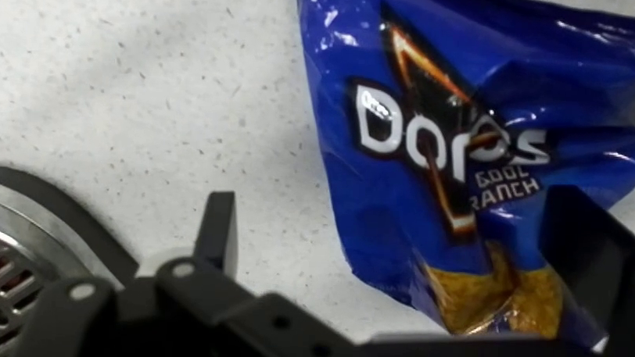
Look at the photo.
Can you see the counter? yes
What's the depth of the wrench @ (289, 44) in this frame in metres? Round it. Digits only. not in this picture
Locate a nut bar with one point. not in frame
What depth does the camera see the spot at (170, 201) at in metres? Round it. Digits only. 0.27
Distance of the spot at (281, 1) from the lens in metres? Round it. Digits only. 0.20
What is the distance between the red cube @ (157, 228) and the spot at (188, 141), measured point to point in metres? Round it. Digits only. not in this picture
